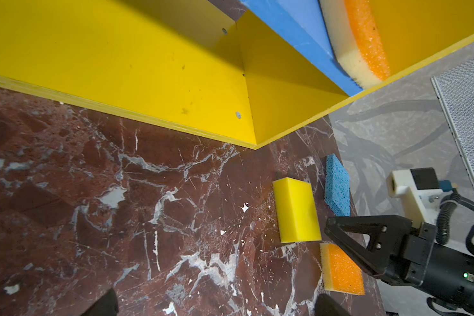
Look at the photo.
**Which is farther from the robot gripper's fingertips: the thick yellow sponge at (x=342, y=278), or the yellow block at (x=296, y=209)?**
The thick yellow sponge

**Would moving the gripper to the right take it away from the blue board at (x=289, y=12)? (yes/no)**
No

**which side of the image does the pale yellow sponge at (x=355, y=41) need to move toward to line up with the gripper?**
Left

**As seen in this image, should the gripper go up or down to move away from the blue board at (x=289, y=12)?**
Down

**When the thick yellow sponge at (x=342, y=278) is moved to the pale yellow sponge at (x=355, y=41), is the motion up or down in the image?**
Up

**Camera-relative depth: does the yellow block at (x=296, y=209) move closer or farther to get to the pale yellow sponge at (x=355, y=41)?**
Closer

